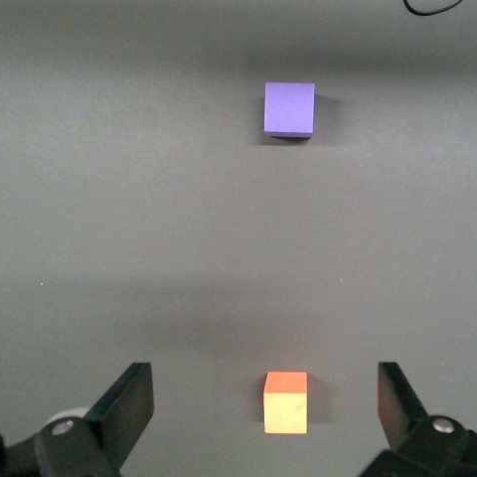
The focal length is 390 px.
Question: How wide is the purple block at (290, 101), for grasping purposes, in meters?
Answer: About 0.060 m, judging by the image.

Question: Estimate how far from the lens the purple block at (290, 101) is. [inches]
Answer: Maybe 18.7 in.

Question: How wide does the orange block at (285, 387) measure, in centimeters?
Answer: Looks like 6.1 cm.

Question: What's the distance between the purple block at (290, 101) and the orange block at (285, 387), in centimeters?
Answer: I'd say 39.4 cm.

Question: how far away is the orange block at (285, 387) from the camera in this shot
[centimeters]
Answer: Close to 55.9 cm.

